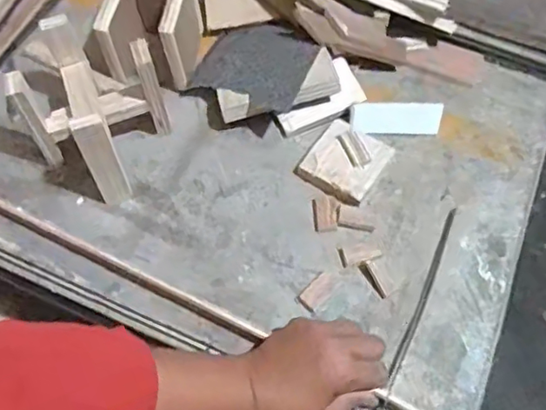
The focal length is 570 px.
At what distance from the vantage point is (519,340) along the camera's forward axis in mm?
1415

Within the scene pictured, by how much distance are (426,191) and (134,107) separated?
1.004 ft

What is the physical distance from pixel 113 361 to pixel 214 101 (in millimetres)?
330

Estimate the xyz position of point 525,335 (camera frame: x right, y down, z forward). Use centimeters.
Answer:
(62.5, 32.4, 142.0)

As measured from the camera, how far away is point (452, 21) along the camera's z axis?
0.642 meters

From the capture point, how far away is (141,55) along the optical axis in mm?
535

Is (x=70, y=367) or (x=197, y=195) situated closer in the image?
(x=70, y=367)

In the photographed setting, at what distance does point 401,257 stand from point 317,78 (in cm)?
19.9

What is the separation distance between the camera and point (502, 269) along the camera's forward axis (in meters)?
0.550

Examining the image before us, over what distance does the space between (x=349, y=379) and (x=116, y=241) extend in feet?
0.836

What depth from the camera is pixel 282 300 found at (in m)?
0.526

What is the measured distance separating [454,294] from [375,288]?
7.4 centimetres

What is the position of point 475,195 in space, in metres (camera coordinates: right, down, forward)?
(0.207, -0.009, 0.588)

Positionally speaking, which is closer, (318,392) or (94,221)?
(318,392)

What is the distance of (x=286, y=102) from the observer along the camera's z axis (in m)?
0.583

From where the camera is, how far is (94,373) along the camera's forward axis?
35.9 cm

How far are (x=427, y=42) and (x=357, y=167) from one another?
20.8 cm

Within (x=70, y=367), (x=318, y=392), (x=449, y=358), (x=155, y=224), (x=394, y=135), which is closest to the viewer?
(x=70, y=367)

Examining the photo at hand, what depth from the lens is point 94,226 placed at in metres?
0.552

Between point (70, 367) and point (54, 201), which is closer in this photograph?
point (70, 367)

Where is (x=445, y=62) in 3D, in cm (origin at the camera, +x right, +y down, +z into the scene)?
(20.2, -16.6, 67.1)

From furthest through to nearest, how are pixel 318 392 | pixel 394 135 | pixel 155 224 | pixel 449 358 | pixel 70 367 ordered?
pixel 394 135, pixel 155 224, pixel 449 358, pixel 318 392, pixel 70 367

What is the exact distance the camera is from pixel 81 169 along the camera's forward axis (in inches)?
22.84
